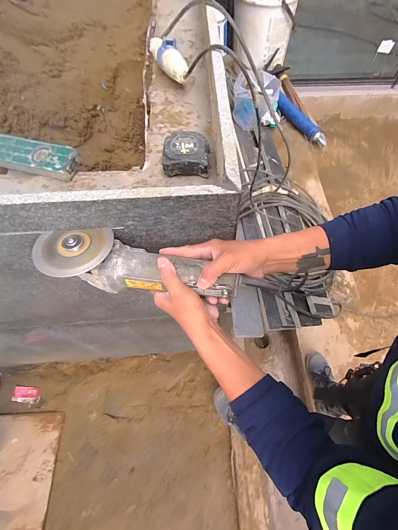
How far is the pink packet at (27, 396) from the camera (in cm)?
120.7
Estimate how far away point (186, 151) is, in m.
0.44
